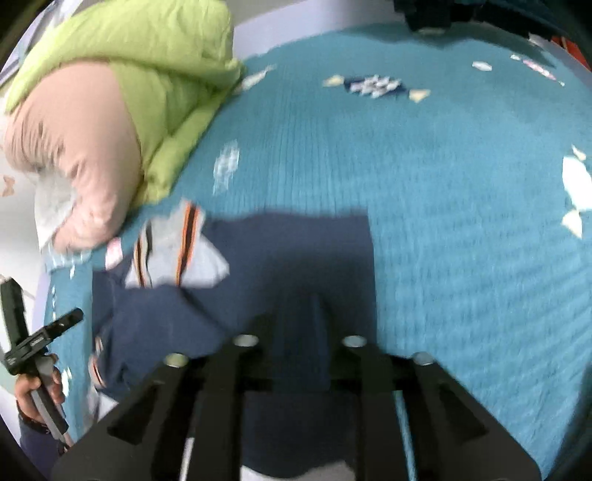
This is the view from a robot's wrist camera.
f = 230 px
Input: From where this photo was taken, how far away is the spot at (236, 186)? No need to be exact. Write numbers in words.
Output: ten inches
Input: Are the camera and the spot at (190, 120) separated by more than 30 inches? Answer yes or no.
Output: no
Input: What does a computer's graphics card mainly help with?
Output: Rendering images and video
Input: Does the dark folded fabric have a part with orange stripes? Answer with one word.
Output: Yes
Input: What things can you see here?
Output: A dark navy garment or cloth, green and pinkish fabric bundled together, a patterned blue bed cover, a black gripper, and part of someone's hand holding a black device.
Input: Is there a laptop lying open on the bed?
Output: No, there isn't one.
